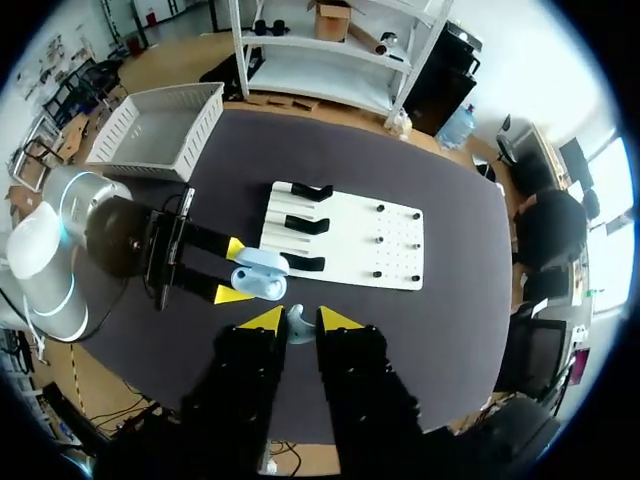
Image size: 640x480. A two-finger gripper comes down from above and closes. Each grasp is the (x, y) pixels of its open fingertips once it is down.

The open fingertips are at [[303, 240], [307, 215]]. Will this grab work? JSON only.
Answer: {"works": true}

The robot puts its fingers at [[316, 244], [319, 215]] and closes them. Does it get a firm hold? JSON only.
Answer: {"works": true}

